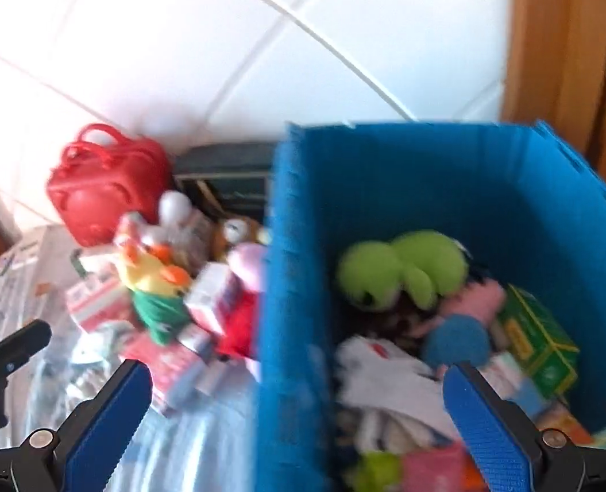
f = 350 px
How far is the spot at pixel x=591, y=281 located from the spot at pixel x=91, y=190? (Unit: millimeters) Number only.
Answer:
842
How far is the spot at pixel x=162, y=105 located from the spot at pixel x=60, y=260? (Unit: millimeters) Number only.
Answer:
473
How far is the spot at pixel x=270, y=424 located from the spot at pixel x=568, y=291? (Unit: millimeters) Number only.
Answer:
433
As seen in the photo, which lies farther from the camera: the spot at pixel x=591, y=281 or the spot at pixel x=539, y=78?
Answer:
spot at pixel x=539, y=78
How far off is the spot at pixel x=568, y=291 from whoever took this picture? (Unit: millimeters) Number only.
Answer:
379
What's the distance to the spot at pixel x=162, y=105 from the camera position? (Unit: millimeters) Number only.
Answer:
685
